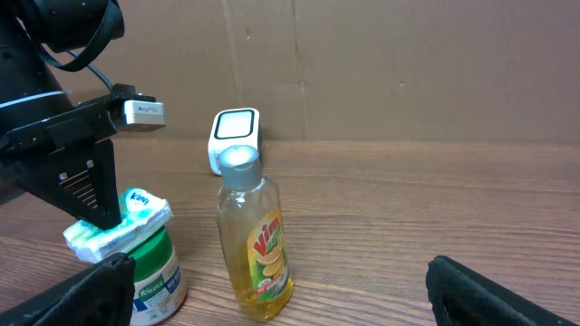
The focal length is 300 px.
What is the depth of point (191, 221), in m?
0.42
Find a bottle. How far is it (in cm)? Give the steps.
Position in the image: (250, 226)
Edge pixels: (220, 237), (283, 227)
Size in pixels = √((283 - 220)² + (237 - 227)²) = 64 px
Physical size ≈ 5.1 cm
Distance = focal length × physical size / size in pixels = 300 × 5.1 / 64 = 23.9 cm
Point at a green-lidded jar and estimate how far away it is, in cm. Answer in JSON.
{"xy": [159, 281], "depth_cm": 25.8}
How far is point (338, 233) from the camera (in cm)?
36.9
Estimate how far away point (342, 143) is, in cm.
61.1
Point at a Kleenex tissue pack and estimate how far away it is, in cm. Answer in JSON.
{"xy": [93, 243], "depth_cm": 23.1}
